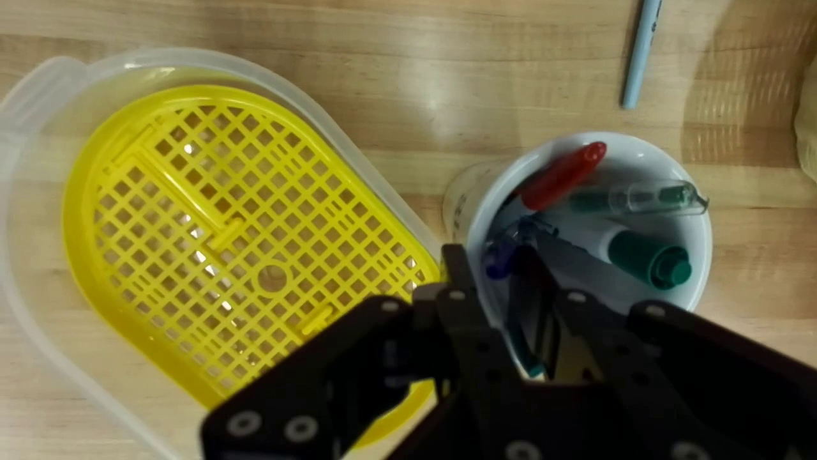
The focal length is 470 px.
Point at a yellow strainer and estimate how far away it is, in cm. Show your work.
Location: (233, 238)
Opposite edges: (124, 336), (329, 146)
Span in pixels = sqrt((329 - 124)**2 + (336 - 146)**2) = 280 px
Real span ~ 16.5 cm
Distance from the camera = focal length * real span / span in pixels = 470 * 16.5 / 280 = 27.7 cm
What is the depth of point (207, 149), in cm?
26.3
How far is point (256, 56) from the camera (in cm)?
26.8
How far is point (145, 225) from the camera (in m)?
0.267
